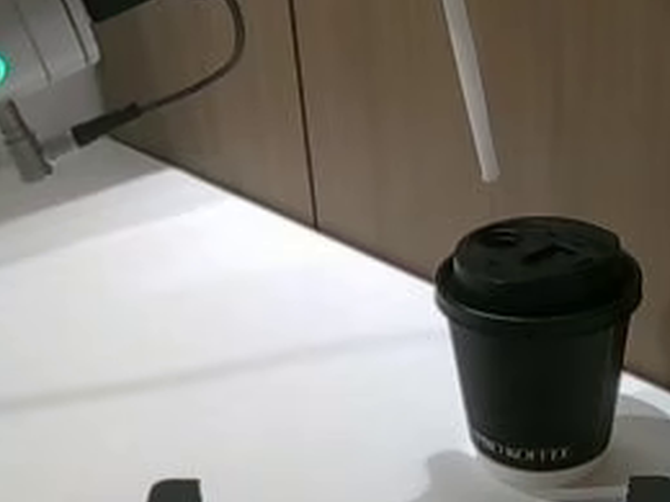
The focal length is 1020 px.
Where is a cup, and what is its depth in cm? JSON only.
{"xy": [537, 292], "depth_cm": 41.6}
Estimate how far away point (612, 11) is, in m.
0.471
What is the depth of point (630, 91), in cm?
47.9
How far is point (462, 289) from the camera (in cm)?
43.5
